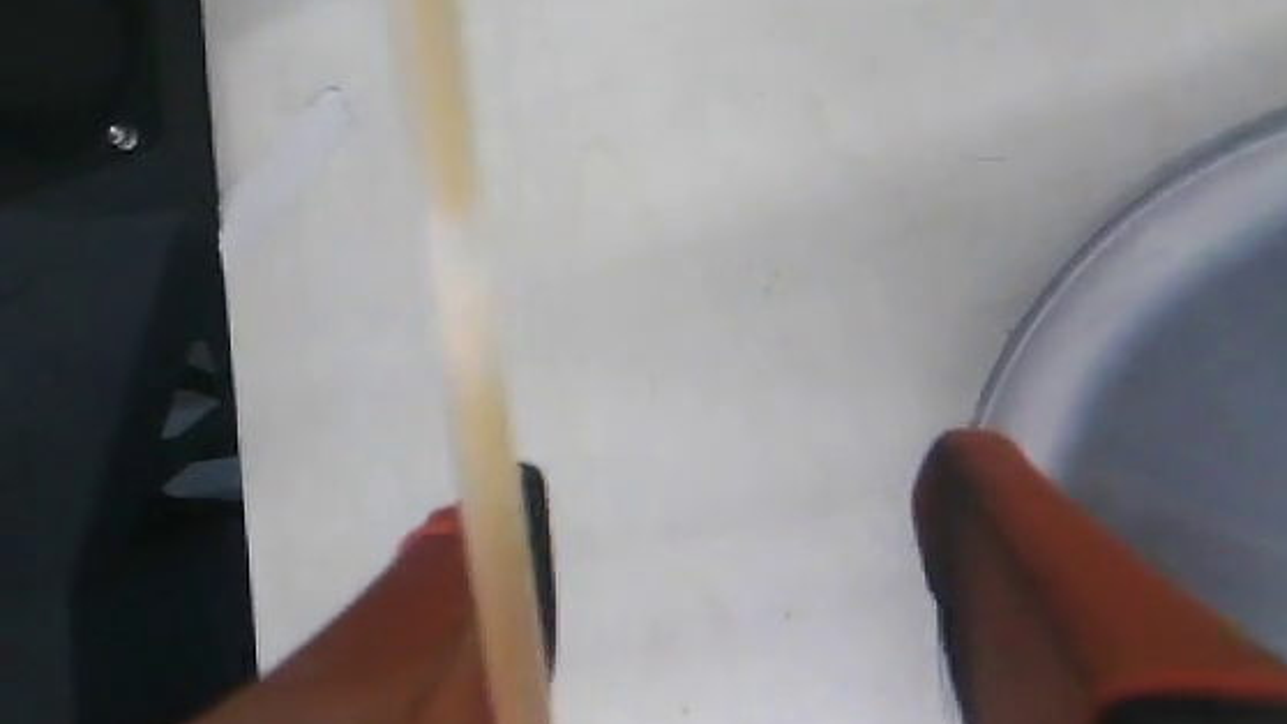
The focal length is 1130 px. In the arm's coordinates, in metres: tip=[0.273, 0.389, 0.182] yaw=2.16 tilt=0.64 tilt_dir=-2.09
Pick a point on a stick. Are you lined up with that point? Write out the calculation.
Stick: at (515, 651)
Going straight down, the gripper lands at: (958, 507)
Offset right in the picture ≈ -0.016 m
Offset up in the picture ≈ -0.007 m
Picture right, in the arm's axes = (cos(yaw), sin(yaw)) = (cos(2.16), sin(2.16)) = (-0.556, 0.831)
Picture up, in the arm's axes = (-sin(yaw), cos(yaw)) = (-0.831, -0.556)
Move = offset right · picture right + offset up · picture up = -0.016 · (-0.556, 0.831) + (-0.007) · (-0.831, -0.556) = (0.015, -0.009) m
Goal = tip + move = (0.273, 0.389) + (0.015, -0.009) = (0.288, 0.380) m
Distance to move = √(0.015² + (-0.009)²) = 0.017 m
Lined up (within 0.02 m)? 0.017 < 0.02, so yes
